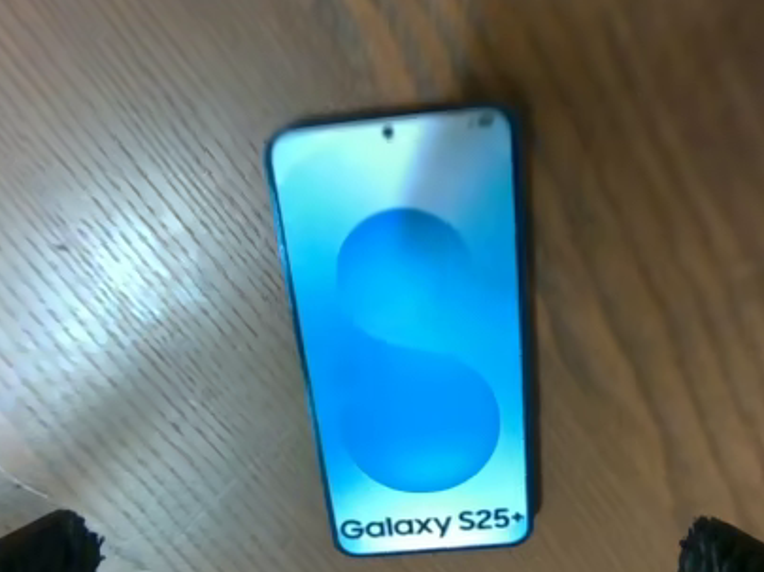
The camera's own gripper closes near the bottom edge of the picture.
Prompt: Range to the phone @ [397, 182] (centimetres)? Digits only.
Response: 18.4

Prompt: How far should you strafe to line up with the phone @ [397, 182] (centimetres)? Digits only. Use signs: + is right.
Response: 0.2

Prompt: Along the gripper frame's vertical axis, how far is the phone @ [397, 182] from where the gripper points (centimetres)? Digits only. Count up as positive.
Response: 3.2

